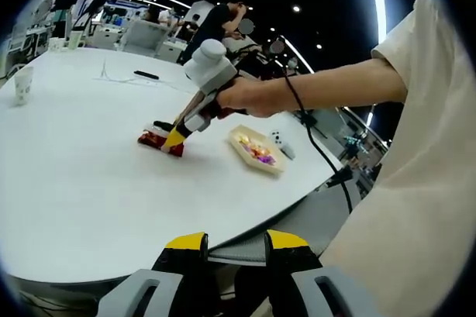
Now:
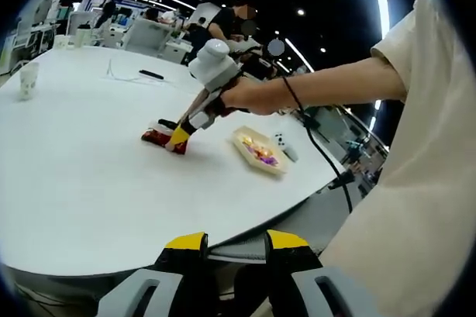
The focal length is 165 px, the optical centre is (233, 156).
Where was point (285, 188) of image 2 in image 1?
[283, 187]
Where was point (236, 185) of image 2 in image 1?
[233, 185]
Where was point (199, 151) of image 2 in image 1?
[196, 152]
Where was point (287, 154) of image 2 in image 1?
[284, 152]
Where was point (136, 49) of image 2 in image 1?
[132, 50]
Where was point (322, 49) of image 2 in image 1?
[319, 46]
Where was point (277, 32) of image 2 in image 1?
[272, 29]
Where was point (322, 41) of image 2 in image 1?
[319, 37]
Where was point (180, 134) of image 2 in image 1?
[175, 136]
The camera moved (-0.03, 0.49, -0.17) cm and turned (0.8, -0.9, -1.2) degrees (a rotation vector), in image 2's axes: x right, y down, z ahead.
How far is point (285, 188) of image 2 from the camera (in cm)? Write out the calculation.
Same point in image 1: (283, 187)
Lens distortion: small
With the camera's turn undone = (283, 187) rotated by (-0.8, 0.9, 1.2) degrees = (285, 191)
Shift in y = 191 - 188 = 3 px, too small to triangulate
Depth ~ 45.6 cm
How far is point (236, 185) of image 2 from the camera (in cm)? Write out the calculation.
Same point in image 1: (233, 185)
Lens distortion: small
With the camera's turn undone = (233, 185) rotated by (-0.8, 0.9, 1.2) degrees = (235, 187)
Shift in y = 187 - 185 = 2 px, too small to triangulate
Depth ~ 35.0 cm
